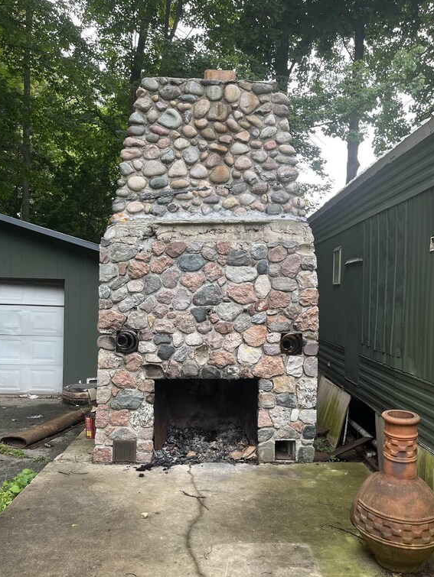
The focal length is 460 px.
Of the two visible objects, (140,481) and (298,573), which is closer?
(298,573)

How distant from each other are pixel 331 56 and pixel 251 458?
1389cm

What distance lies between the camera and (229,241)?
4.83 metres

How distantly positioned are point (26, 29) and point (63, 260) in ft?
21.2

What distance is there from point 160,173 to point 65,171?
38.6ft

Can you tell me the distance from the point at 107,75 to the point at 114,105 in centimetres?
199

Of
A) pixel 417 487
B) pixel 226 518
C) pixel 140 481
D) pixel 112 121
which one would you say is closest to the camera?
pixel 417 487

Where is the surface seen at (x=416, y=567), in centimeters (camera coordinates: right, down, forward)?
(126, 176, 284)

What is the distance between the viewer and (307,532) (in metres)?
3.35

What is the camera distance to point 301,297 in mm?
4826

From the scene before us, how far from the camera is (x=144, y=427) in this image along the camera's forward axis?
4.76 meters

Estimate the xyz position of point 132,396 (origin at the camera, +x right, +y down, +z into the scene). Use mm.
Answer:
(-885, 1126, 4778)

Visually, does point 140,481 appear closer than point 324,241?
Yes

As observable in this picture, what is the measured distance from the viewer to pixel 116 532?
10.9 ft

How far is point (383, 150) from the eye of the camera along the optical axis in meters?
14.6

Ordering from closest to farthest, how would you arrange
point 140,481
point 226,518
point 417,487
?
point 417,487
point 226,518
point 140,481

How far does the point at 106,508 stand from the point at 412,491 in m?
2.36

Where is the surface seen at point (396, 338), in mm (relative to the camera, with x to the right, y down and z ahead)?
(1921, 532, 4878)

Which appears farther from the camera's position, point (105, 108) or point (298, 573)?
point (105, 108)

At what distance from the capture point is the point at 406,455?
2.84 m

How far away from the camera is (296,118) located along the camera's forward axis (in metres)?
11.5

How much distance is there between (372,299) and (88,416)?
376cm

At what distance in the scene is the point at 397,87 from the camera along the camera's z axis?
40.8 feet
